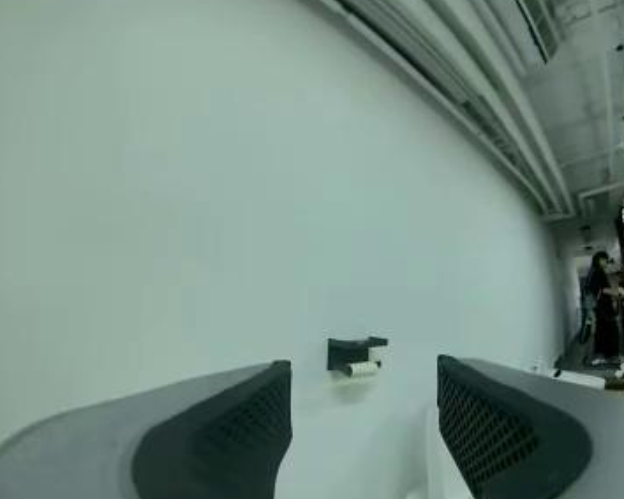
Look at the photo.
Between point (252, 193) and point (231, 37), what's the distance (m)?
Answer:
It's about 0.592 m.
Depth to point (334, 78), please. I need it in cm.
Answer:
I'd estimate 102.7 cm.
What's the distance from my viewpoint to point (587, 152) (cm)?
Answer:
The depth is 192.8 cm.
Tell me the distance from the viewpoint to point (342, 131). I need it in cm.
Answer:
Close to 100.6 cm.
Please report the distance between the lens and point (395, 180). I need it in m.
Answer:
Approximately 1.145 m.
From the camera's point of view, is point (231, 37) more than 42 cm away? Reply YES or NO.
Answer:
YES
